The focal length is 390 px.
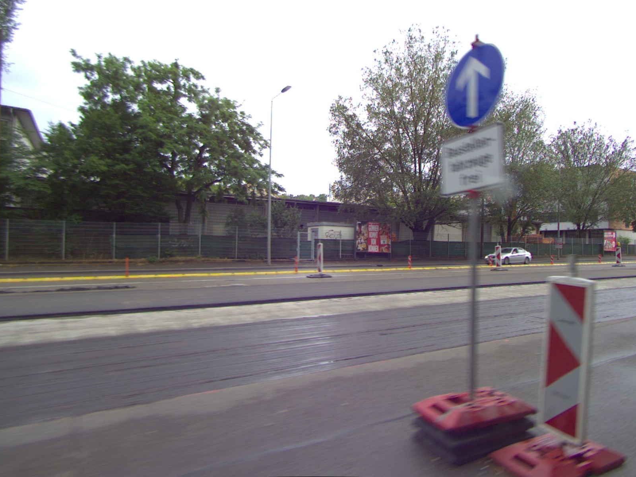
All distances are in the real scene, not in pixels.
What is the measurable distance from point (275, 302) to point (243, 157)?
17.1 metres

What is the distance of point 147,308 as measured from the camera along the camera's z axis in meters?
7.82

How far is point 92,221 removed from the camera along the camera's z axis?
25304 mm

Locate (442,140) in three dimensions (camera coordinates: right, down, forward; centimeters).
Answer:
(100, -75, 316)

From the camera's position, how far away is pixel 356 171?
3302 cm

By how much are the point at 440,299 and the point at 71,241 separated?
70.8ft

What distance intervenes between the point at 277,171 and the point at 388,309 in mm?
21181

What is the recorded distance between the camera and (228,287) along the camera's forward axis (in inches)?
399

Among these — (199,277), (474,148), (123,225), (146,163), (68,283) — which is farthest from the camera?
(123,225)

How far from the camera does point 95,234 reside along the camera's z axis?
25.4 meters

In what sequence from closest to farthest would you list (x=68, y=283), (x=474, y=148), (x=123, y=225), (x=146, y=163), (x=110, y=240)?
(x=474, y=148) < (x=68, y=283) < (x=110, y=240) < (x=146, y=163) < (x=123, y=225)

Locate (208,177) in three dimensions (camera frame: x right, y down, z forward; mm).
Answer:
(-7267, -3941, 26133)

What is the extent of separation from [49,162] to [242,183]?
36.6 feet

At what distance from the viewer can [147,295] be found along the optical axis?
8.78 m

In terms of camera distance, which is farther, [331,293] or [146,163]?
[146,163]

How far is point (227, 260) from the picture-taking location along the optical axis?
1001 inches

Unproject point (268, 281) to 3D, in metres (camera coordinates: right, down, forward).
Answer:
(-1.45, 1.20, 11.43)

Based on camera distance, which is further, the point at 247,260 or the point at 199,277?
the point at 247,260

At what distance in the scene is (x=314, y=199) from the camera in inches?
1664

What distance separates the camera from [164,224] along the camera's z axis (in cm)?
2669

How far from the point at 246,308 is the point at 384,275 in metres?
7.02

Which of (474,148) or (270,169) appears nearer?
(474,148)

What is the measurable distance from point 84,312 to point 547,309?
24.6 ft
